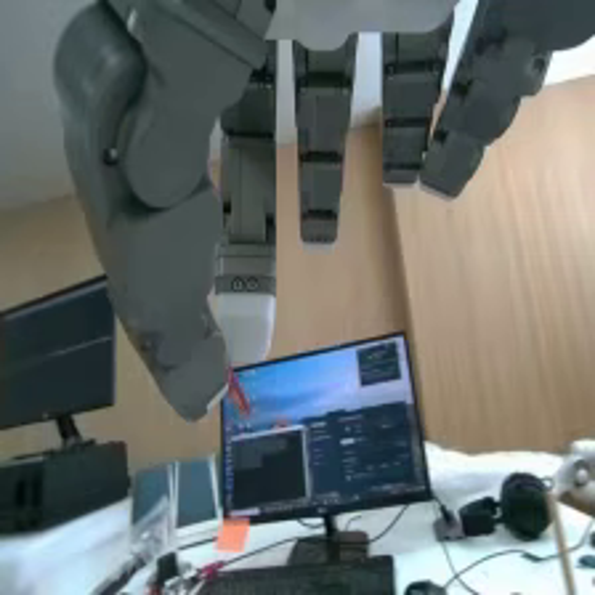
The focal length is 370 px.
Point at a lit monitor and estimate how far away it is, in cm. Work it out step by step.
Pixel: (325, 431)
Endpoints: (224, 446), (418, 415)
Span in the image = sqrt((418 - 224)^2 + (446 - 415)^2) = 196 px
True span ≈ 53.2 cm
Distance from the camera = focal length * true span / span in the image = 370 * 53.2 / 196 = 100.4 cm
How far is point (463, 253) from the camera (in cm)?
251.3
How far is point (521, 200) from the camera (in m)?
2.54
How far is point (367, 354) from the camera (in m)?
1.00
